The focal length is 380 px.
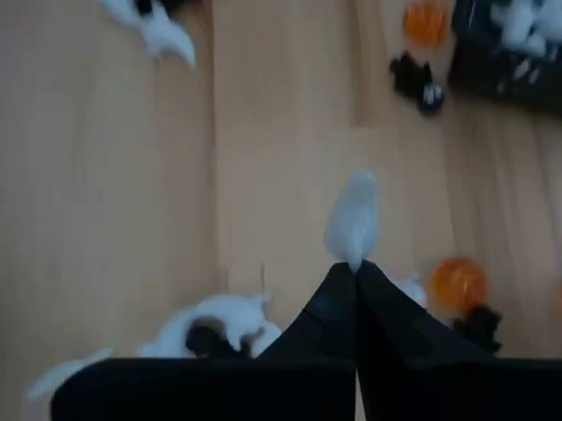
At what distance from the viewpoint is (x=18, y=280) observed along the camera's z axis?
18.7 centimetres

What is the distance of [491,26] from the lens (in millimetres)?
200

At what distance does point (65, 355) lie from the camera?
7.00 inches

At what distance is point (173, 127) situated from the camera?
0.661 feet

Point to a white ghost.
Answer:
(351,218)

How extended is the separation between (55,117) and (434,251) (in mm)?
201

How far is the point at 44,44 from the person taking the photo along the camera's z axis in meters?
0.22

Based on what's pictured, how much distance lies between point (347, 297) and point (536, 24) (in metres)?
0.20

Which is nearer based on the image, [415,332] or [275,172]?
[415,332]

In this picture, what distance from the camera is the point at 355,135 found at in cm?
19.5

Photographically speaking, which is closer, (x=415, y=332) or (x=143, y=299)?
(x=415, y=332)

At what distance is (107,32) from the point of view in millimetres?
217

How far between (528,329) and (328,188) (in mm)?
113

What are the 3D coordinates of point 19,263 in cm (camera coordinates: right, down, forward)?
(-12.1, 2.5, 18.9)

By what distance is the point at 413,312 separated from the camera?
0.242 feet

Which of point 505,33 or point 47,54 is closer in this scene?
point 505,33

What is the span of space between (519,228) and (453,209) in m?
0.03

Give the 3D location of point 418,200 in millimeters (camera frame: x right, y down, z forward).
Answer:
(67, -5, 185)
